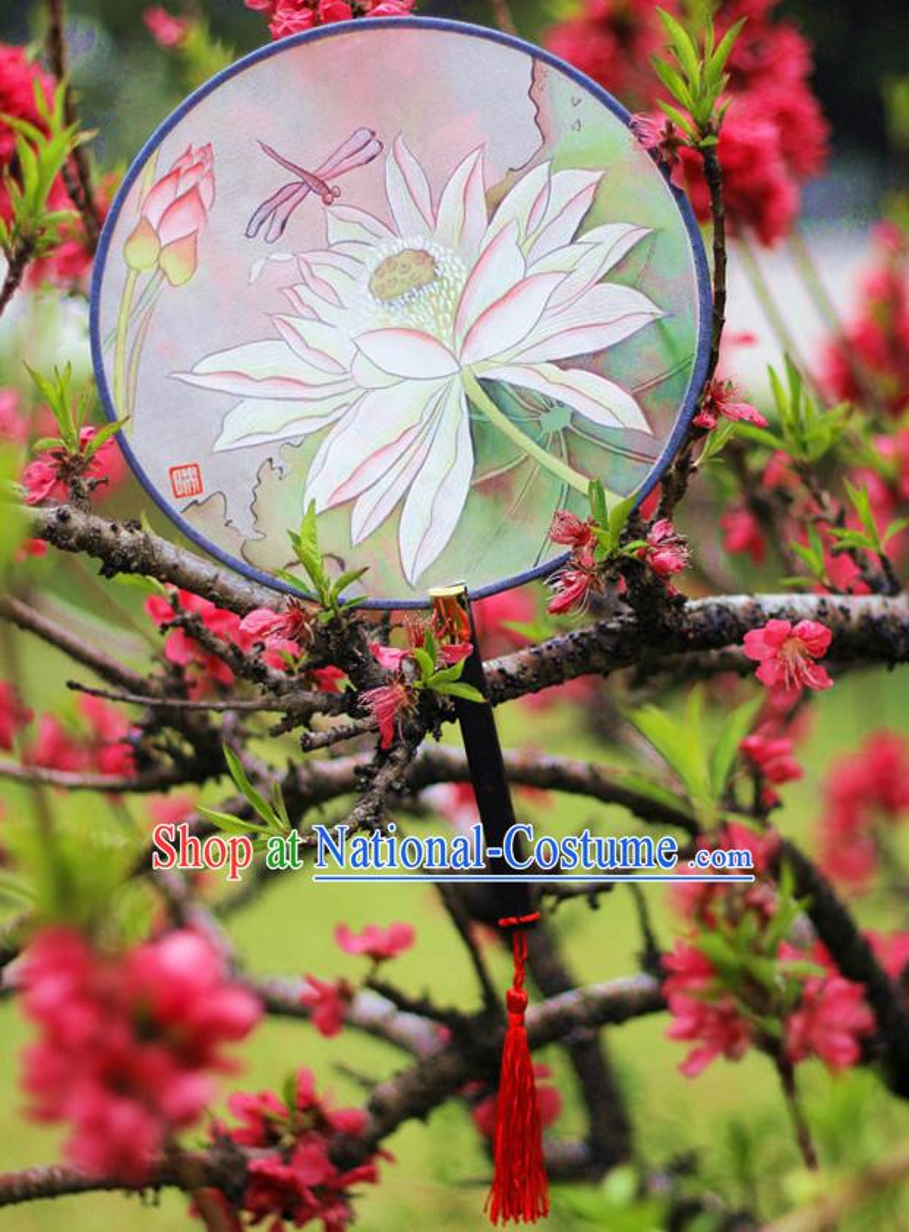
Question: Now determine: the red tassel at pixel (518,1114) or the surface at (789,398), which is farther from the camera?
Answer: the surface at (789,398)

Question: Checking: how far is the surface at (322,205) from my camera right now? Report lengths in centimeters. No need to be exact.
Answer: approximately 87 cm

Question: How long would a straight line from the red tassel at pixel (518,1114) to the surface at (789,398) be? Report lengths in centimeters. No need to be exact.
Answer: approximately 37 cm

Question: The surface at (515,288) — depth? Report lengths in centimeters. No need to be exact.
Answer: approximately 86 cm

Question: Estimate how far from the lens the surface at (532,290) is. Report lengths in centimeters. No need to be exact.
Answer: approximately 86 cm

